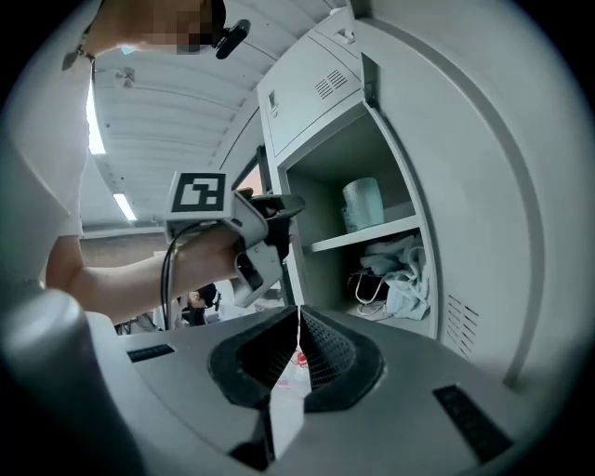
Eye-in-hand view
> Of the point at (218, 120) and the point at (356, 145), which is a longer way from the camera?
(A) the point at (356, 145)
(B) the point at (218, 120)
(B) the point at (218, 120)
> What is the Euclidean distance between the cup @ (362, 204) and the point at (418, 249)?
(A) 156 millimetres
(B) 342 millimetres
(A) 156 millimetres
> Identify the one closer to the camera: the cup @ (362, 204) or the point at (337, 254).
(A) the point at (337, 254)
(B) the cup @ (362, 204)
(B) the cup @ (362, 204)
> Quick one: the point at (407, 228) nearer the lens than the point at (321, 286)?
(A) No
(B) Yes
(B) Yes
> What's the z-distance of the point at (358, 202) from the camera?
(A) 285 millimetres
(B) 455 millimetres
(A) 285 millimetres
